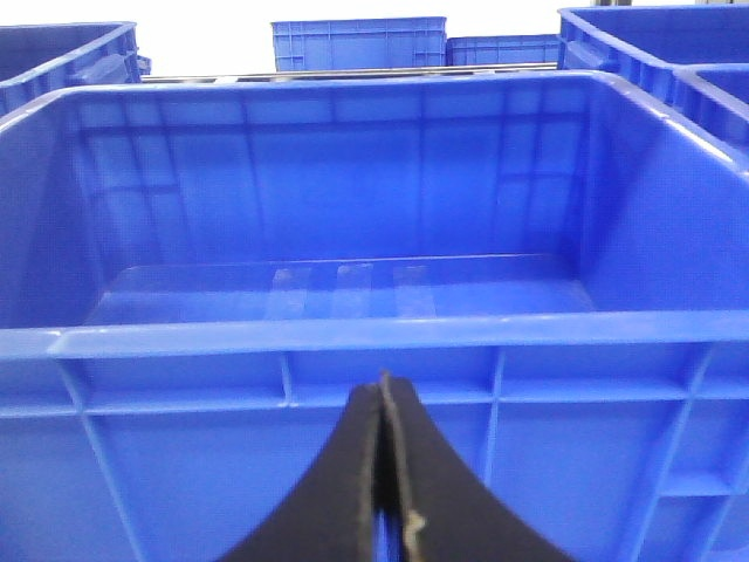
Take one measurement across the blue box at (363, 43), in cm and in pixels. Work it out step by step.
True size ~ 42.0 cm
Edges: (273, 46), (444, 41)
Size in pixels = sqrt((444 - 273)**2 + (46 - 41)**2) = 171 px
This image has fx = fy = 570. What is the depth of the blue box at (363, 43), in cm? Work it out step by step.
Depth = focal length * true size / size in pixels = 570 * 42.0 / 171 = 140.0 cm
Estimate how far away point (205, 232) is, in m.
0.50
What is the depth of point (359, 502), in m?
0.07
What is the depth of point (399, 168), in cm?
47.1
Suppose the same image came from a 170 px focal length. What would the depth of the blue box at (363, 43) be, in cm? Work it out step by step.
Depth = focal length * true size / size in pixels = 170 * 42.0 / 171 = 41.8 cm
